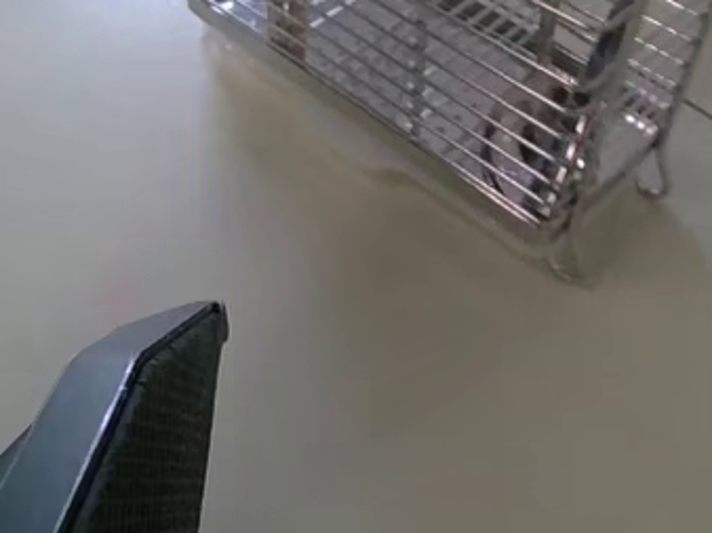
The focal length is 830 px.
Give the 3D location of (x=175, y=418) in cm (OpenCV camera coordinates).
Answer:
(-1.8, 1.5, 8.2)

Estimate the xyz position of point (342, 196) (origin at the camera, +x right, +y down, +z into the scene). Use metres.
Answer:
(-0.005, -0.027, 0.327)

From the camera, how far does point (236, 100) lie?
1.190 feet

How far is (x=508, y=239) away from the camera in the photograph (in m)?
0.312

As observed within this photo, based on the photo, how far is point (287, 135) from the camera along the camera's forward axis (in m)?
0.348

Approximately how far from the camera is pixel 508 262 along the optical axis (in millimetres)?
305

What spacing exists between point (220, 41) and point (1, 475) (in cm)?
34.5

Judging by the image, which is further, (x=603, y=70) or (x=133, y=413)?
(x=603, y=70)

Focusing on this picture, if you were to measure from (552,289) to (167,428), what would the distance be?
23.5 centimetres

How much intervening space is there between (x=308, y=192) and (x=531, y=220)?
88 mm

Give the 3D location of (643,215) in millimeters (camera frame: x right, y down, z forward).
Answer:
(110, -19, 318)

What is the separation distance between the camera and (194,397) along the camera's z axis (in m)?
0.089

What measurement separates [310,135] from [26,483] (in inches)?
11.54

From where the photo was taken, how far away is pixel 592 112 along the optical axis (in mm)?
245

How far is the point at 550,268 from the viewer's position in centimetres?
30.2

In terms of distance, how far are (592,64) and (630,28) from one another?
16 millimetres

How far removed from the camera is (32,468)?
2.56 inches

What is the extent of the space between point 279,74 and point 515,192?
5.01 inches

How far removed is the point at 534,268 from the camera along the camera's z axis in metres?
0.303
